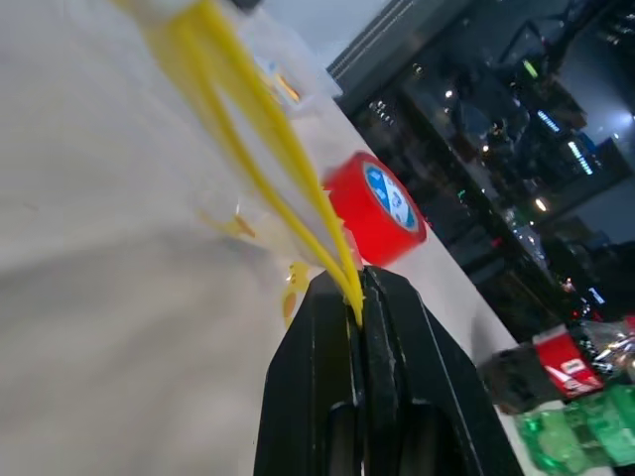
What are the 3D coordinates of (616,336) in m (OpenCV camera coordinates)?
(0.267, 0.086, 0.336)

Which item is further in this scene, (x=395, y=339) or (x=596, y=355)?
(x=596, y=355)

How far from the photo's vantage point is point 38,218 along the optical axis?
0.469ft

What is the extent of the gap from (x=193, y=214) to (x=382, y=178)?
23.1cm

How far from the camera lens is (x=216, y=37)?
0.060 m

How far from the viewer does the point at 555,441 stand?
35.1cm

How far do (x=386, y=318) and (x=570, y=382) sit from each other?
0.367 metres

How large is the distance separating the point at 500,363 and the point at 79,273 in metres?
0.378

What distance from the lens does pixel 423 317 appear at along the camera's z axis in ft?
0.232

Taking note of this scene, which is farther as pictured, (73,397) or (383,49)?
(383,49)

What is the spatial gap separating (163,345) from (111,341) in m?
0.020

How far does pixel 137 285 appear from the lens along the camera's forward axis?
0.157m

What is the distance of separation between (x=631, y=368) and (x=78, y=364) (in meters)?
0.413

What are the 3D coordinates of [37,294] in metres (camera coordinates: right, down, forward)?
(-0.092, 0.018, 0.128)

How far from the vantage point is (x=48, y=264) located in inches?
5.35

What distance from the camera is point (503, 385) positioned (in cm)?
37.0

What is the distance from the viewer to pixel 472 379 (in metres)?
0.062

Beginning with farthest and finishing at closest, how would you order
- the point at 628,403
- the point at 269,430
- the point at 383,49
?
the point at 383,49 > the point at 628,403 > the point at 269,430

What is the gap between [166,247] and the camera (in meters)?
0.180

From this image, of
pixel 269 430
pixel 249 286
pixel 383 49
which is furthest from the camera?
pixel 383 49

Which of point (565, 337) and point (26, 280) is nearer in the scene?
point (26, 280)

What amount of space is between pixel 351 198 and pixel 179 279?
21.0cm

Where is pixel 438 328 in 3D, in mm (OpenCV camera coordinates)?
(22, 16, 69)
